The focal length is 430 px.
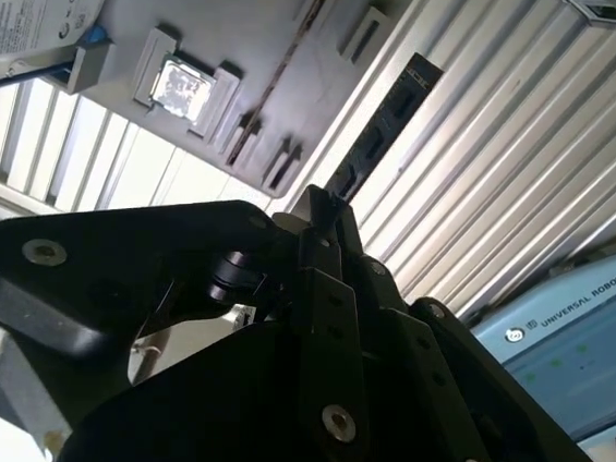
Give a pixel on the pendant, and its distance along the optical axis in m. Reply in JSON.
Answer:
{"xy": [582, 339], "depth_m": 0.391}

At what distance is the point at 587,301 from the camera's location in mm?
367

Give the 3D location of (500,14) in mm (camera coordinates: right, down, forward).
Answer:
(130, -145, 286)

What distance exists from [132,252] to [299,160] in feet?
0.781

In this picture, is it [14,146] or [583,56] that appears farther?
[14,146]

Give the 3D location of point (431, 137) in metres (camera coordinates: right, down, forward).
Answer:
(0.095, -0.072, 0.330)

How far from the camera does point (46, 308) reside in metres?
0.065

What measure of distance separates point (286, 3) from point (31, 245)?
0.844 feet

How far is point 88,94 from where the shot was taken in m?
0.313

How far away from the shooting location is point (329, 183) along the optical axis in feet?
0.515

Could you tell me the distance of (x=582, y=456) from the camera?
0.083m

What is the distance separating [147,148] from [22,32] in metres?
0.132

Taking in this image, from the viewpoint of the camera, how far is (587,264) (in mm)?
361

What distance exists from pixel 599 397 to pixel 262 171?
1.323 ft

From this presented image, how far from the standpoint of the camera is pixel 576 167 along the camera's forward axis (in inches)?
13.40

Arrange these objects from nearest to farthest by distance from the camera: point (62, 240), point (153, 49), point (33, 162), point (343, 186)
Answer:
point (62, 240) < point (343, 186) < point (153, 49) < point (33, 162)

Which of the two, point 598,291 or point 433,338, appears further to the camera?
point 598,291

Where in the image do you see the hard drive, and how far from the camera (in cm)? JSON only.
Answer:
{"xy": [26, 7], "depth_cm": 20.8}

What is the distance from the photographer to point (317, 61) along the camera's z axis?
0.973 feet
